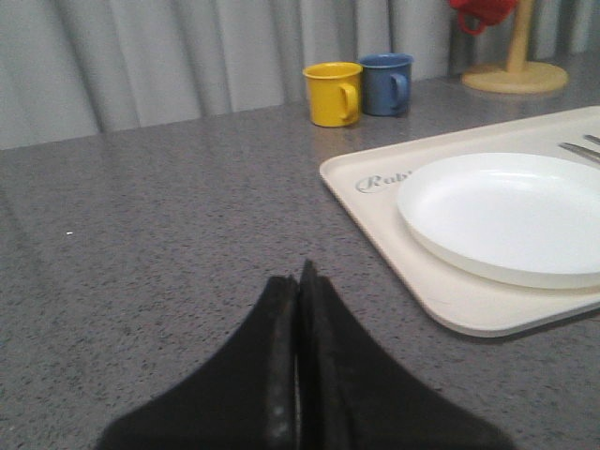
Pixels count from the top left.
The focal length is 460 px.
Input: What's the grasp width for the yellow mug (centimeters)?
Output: Looks like 7.0 centimetres.
